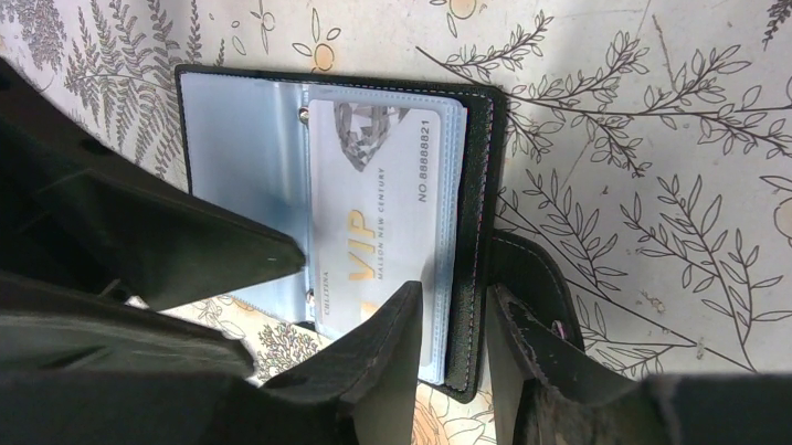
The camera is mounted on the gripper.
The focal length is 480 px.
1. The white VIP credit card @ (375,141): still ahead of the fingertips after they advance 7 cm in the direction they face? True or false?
False
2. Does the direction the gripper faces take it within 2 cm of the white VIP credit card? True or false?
False
